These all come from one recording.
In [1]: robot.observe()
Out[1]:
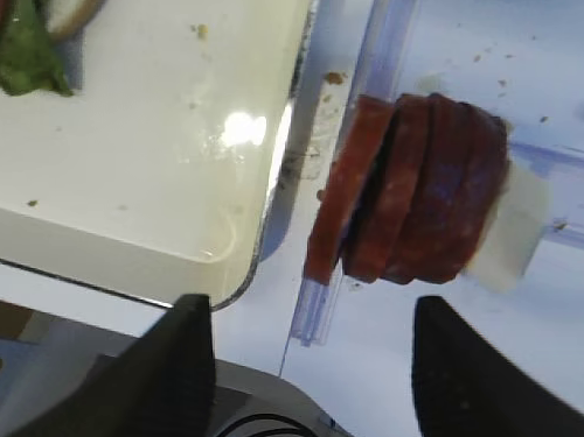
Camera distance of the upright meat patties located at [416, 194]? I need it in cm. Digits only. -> 16.4
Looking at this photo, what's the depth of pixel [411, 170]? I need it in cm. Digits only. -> 16.1
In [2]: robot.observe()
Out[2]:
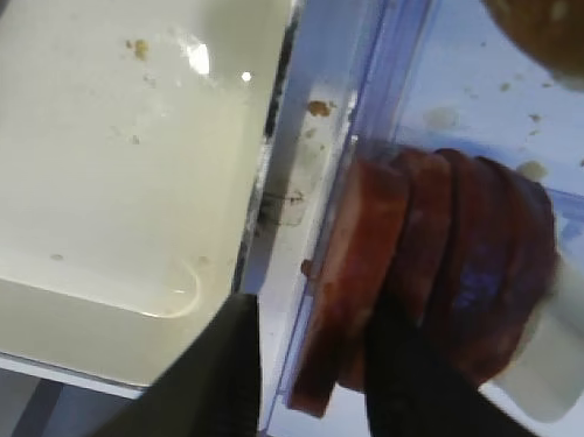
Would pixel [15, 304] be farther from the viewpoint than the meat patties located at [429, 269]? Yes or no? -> Yes
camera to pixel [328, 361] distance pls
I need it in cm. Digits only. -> 11.7
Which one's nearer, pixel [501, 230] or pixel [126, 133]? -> pixel [501, 230]
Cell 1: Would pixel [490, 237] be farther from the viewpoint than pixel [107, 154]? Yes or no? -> No
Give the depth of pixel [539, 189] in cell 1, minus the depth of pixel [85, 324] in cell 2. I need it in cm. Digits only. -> -4.2
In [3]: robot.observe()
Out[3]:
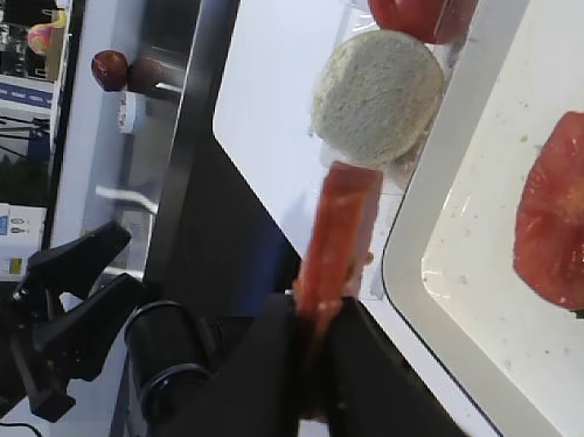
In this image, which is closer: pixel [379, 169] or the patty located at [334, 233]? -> patty located at [334, 233]
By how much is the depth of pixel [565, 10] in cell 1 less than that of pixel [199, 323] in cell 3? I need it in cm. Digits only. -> 34.9
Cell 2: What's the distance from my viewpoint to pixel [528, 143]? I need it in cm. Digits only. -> 16.3
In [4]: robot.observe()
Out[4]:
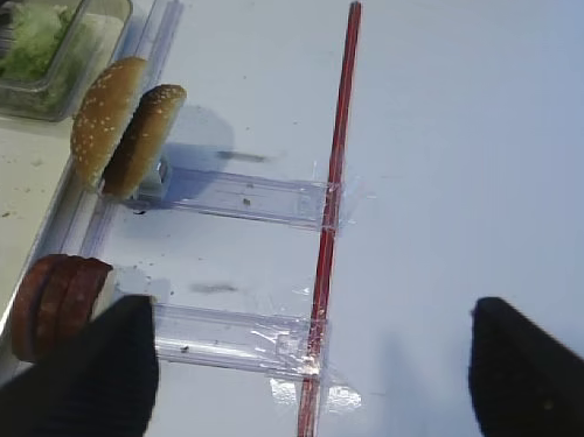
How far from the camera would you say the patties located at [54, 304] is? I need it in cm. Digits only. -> 33.2
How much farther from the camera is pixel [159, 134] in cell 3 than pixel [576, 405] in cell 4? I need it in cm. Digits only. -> 91.3
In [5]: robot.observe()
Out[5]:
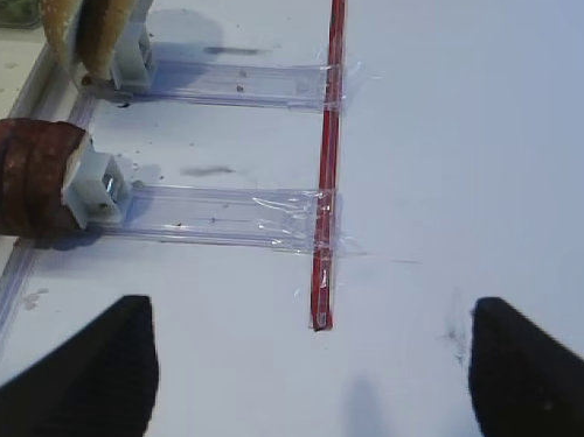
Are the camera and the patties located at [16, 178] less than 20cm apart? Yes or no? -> No
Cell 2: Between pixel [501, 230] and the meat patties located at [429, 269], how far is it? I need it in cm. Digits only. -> 2.0
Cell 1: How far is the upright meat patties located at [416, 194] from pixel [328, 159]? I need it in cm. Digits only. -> 6.8
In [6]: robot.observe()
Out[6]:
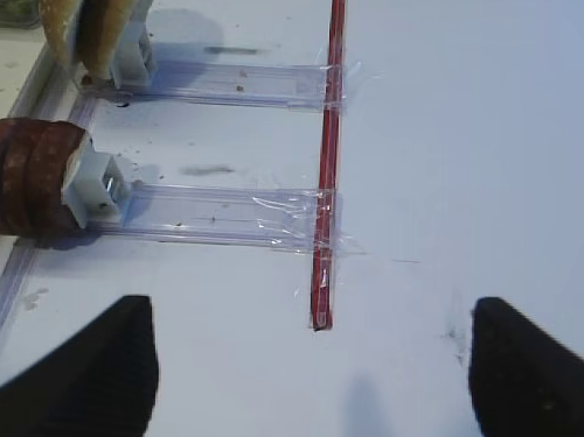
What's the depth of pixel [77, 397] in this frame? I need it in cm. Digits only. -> 8.8
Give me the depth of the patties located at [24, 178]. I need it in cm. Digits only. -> 28.4
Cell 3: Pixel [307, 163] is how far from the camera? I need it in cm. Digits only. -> 53.2
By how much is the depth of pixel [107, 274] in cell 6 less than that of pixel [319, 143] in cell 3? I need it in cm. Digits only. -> 19.5
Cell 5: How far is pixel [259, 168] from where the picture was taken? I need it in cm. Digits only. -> 35.6
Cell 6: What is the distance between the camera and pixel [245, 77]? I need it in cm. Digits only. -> 39.9
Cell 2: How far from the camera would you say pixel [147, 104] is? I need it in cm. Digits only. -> 16.9
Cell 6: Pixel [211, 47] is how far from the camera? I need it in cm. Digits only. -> 41.6
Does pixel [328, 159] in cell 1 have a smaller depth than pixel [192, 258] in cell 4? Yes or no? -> Yes
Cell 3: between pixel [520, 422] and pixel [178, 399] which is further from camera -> pixel [178, 399]
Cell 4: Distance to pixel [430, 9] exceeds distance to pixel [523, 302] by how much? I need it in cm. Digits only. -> 13.2
